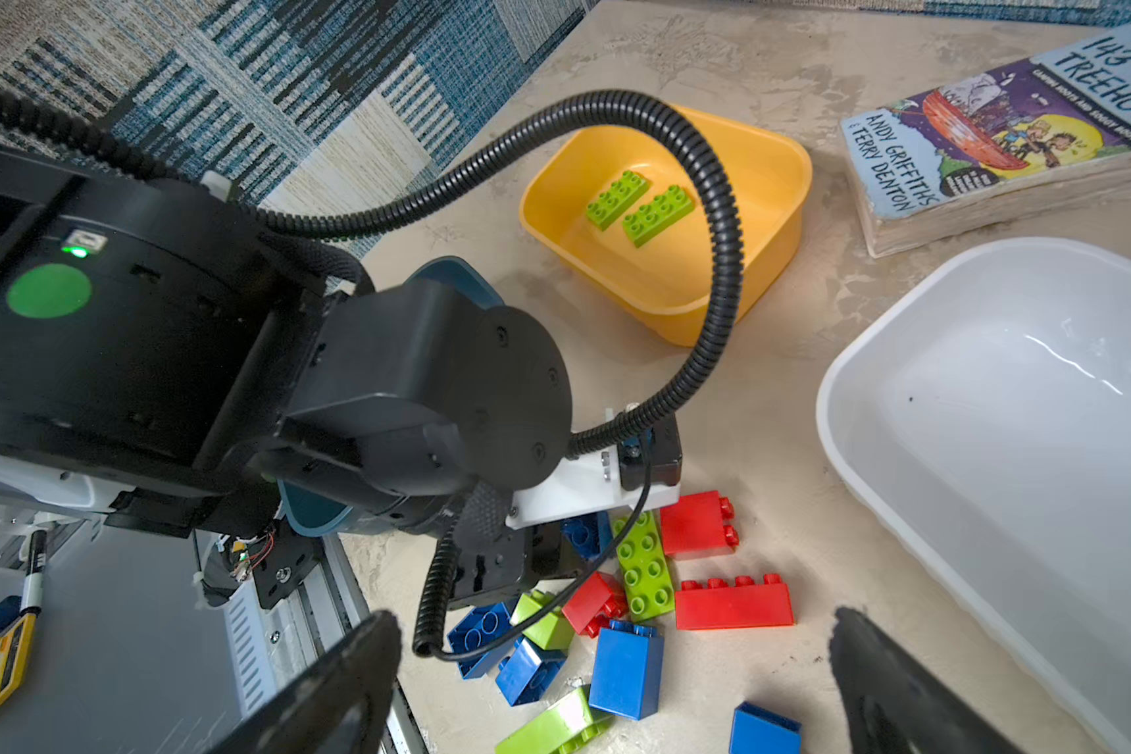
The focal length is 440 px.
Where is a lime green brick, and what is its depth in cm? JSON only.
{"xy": [629, 187], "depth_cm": 46.3}
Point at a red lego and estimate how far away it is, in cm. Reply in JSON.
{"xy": [712, 606], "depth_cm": 25.5}
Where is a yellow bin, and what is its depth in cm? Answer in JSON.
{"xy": [655, 277], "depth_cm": 41.3}
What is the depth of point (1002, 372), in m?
0.269
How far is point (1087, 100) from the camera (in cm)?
29.4
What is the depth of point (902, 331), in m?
0.258
